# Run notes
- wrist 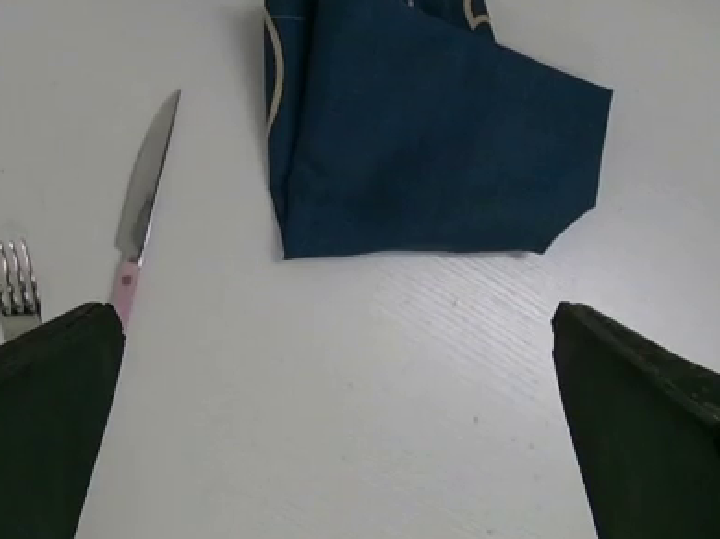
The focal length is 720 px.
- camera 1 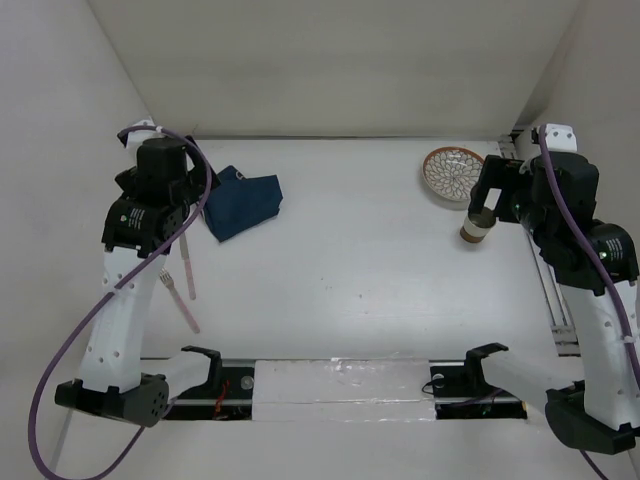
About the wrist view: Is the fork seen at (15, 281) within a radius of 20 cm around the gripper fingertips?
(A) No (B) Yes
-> (A) No
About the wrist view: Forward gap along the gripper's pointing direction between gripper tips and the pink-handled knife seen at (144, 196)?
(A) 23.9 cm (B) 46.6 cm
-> (A) 23.9 cm
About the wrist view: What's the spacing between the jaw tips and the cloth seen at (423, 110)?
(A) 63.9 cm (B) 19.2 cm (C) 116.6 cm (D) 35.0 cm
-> (D) 35.0 cm
